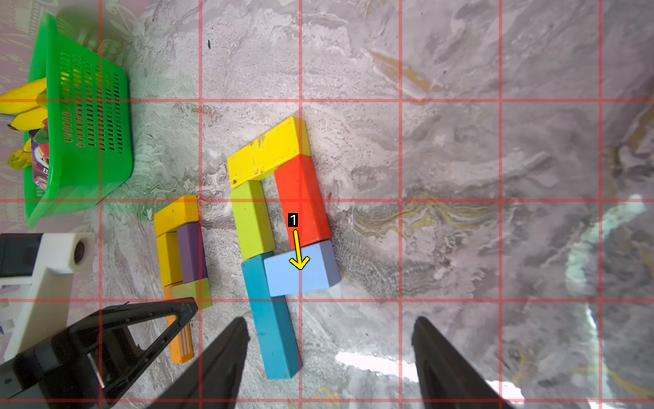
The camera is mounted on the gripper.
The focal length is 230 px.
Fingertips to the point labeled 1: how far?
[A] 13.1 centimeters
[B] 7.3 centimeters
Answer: [B] 7.3 centimeters
